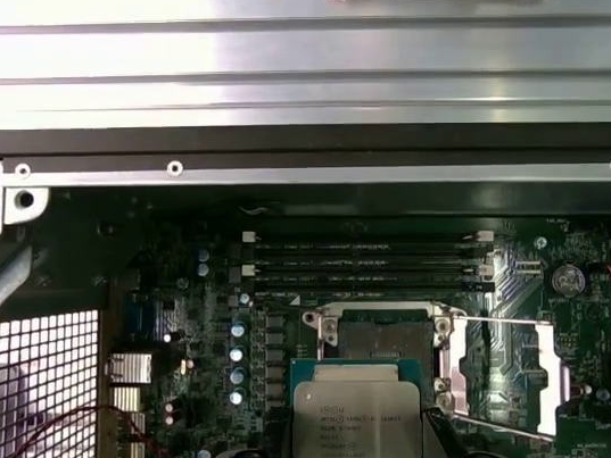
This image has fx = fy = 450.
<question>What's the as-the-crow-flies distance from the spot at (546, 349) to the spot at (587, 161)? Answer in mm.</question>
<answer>130</answer>
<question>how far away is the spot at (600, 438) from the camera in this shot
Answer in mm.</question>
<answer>265</answer>
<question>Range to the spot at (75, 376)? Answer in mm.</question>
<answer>235</answer>
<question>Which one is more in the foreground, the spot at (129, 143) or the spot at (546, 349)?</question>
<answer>spot at (129, 143)</answer>
